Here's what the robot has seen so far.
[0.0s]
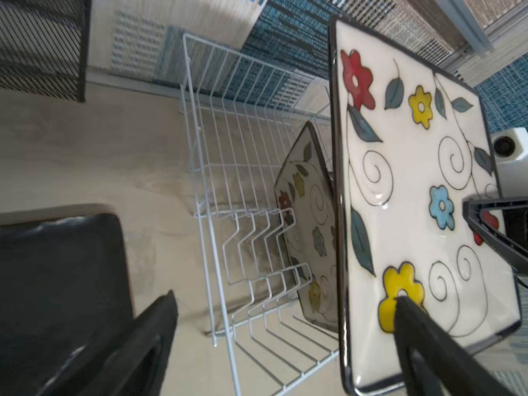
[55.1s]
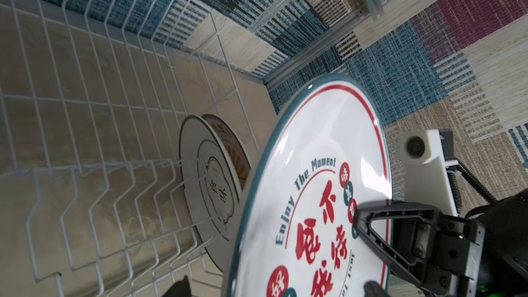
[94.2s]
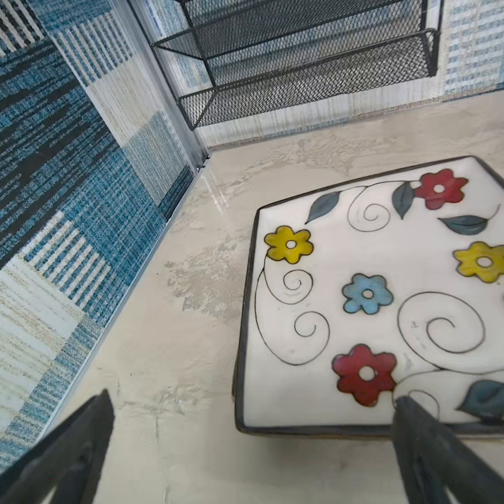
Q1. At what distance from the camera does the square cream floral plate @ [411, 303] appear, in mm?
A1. 199 mm

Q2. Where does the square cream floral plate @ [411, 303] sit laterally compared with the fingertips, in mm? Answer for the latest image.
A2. right 114 mm

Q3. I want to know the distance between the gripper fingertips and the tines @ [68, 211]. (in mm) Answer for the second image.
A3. 295 mm

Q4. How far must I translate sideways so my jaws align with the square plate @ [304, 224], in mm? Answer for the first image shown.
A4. right 33 mm

